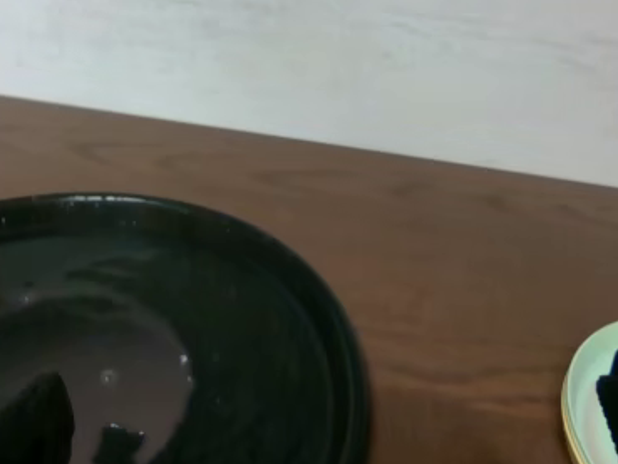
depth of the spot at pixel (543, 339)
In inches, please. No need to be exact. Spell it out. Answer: fourteen inches
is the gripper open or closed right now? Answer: it's open
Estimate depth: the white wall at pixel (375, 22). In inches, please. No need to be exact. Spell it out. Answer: twenty-one inches
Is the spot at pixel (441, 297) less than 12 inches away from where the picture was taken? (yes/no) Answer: no
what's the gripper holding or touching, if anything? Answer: it doesn't look like it's holding anything.
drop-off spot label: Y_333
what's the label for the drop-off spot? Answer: Y_333
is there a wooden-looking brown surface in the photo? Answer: yes, there's a brown surface with a wood grain look.
